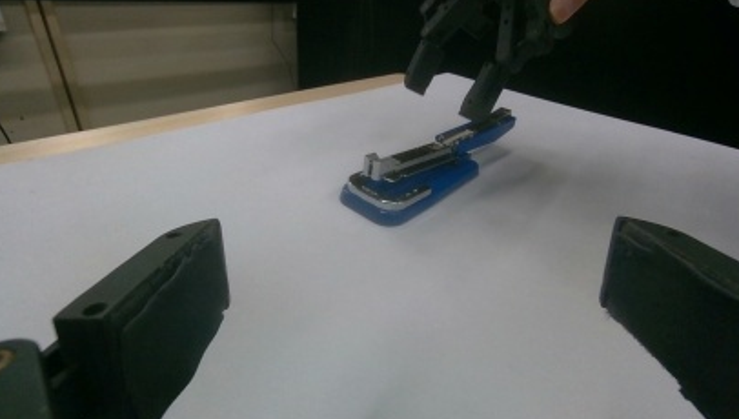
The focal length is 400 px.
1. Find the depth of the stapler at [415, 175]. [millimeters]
302mm.
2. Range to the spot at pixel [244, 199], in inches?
11.4in.
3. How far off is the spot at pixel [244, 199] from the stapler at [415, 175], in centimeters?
12.9cm.
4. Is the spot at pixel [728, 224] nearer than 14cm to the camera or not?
No.
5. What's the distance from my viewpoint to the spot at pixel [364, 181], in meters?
0.294m.
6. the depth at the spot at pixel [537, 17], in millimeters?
267mm.
